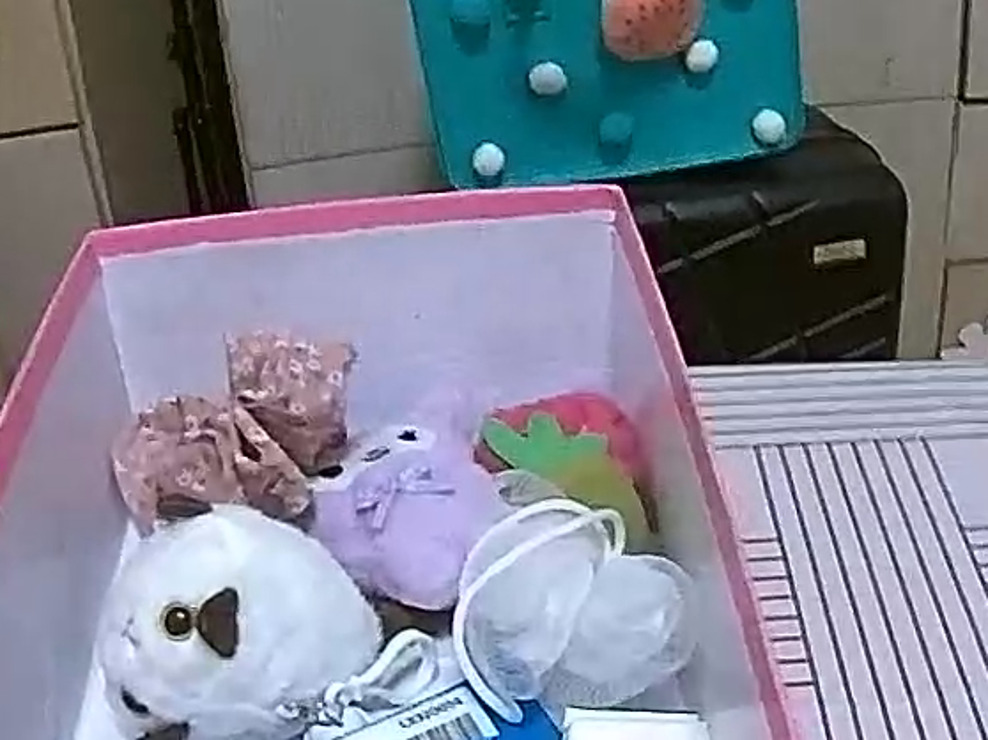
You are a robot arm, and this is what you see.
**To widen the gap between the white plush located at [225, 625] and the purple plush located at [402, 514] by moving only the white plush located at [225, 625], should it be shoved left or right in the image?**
left

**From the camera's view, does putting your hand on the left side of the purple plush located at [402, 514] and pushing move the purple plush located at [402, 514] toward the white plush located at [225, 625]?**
no

